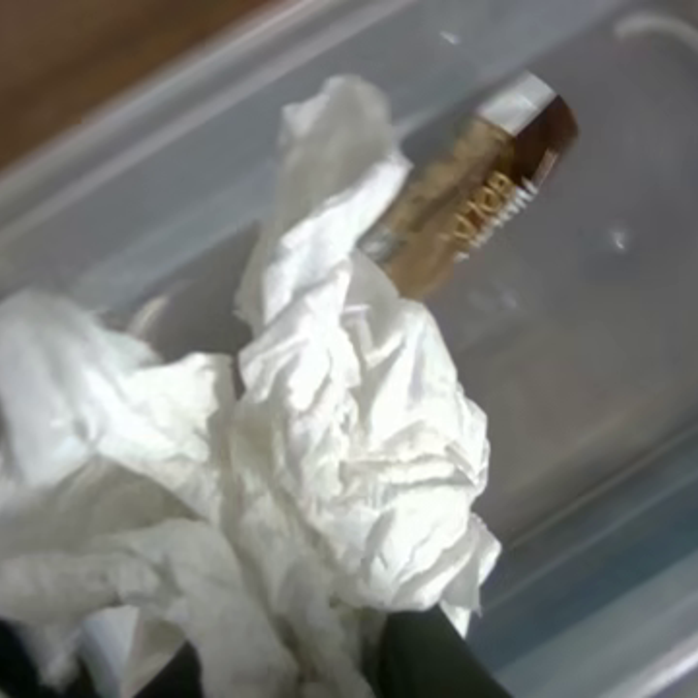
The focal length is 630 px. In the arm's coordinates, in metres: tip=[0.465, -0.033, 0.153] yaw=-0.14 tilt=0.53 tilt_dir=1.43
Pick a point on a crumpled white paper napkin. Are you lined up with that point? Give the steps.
Crumpled white paper napkin: at (272, 466)
Where the gripper would land: (322, 577)
Offset right in the image ≈ -0.007 m
Offset up in the image ≈ 0.017 m
Image right, in the arm's axes = (cos(yaw), sin(yaw)) = (cos(-0.14), sin(-0.14)) = (0.990, -0.140)
Image up, in the arm's axes = (-sin(yaw), cos(yaw)) = (0.140, 0.990)
Move = offset right × image right + offset up × image up = -0.007 × (0.990, -0.140) + 0.017 × (0.140, 0.990) = (-0.005, 0.018) m
Goal = tip + move = (0.465, -0.033) + (-0.005, 0.018) = (0.460, -0.015) m
Distance to move = √((-0.005)² + 0.018²) = 0.019 m
Lined up (within 0.02 m)? 0.019 < 0.02, so yes
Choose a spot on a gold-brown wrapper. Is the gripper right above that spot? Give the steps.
Gold-brown wrapper: at (474, 175)
Where the gripper would land: (322, 577)
Offset right in the image ≈ 0.057 m
Offset up in the image ≈ 0.117 m
Image right, in the arm's axes = (cos(yaw), sin(yaw)) = (cos(-0.14), sin(-0.14)) = (0.990, -0.140)
Image up, in the arm's axes = (-sin(yaw), cos(yaw)) = (0.140, 0.990)
Move = offset right × image right + offset up × image up = 0.057 × (0.990, -0.140) + 0.117 × (0.140, 0.990) = (0.073, 0.108) m
Goal = tip + move = (0.465, -0.033) + (0.073, 0.108) = (0.538, 0.075) m
Distance to move = √(0.073² + 0.108²) = 0.130 m
Lined up (within 0.02 m)? 0.130 ≥ 0.02, so no
